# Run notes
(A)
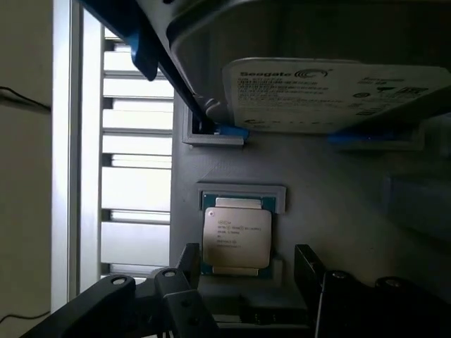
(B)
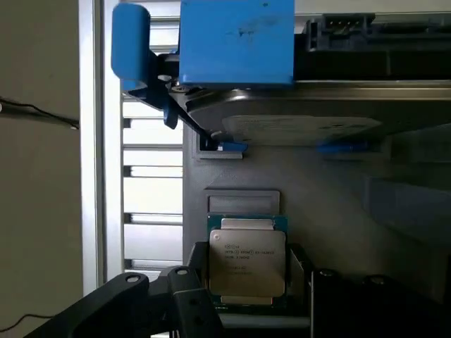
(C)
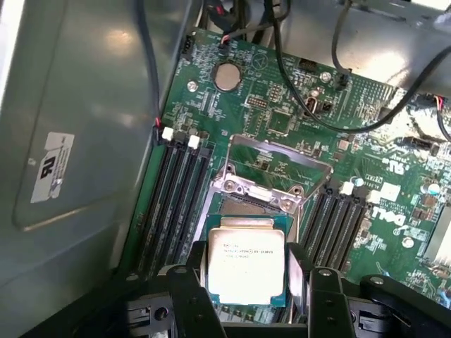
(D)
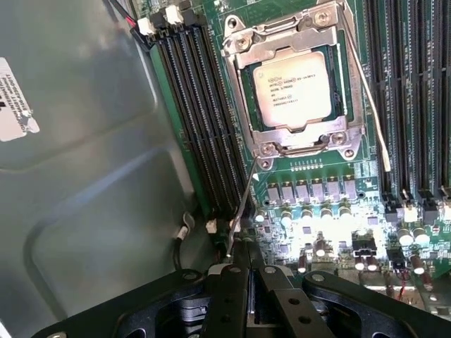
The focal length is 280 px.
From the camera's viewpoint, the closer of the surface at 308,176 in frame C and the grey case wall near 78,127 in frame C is the grey case wall near 78,127 in frame C.
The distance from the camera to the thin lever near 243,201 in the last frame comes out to 20.8 centimetres.
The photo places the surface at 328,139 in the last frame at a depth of 17.8 centimetres.
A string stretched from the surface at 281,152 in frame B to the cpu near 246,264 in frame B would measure 9.9 centimetres.
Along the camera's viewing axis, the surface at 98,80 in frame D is 15.3 centimetres out.
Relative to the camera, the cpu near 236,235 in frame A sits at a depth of 16.8 centimetres.
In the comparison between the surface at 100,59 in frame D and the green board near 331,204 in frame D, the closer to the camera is the surface at 100,59 in frame D.
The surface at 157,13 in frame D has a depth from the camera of 16.4 centimetres.
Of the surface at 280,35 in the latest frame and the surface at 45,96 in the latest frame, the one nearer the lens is the surface at 45,96 in the latest frame.
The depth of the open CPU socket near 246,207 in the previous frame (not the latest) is 21.7 centimetres.
